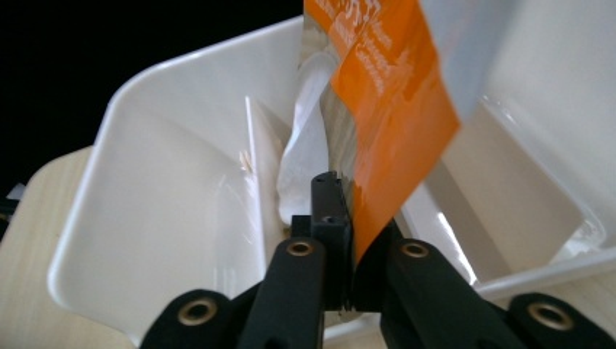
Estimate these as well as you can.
Who's farther from the camera here, the spot at (x=520, y=64) or the spot at (x=292, y=297)?
A) the spot at (x=520, y=64)
B) the spot at (x=292, y=297)
A)
Who's farther from the camera here, the spot at (x=542, y=240) or the spot at (x=270, y=109)?
A) the spot at (x=270, y=109)
B) the spot at (x=542, y=240)
A)
need distance the spot at (x=516, y=192) to the spot at (x=270, y=109)
A) 25.0 centimeters
B) 15.1 centimeters
B)
How much distance separates the camera from the spot at (x=516, y=192)?
A) 32.4 centimeters
B) 60.5 centimeters
C) 113.2 centimeters
D) 17.3 centimeters
D)
What's the camera's distance to the spot at (x=147, y=102)?
A) 8.9 centimeters
B) 33.6 centimeters
C) 4.6 centimeters
D) 17.3 centimeters
D)
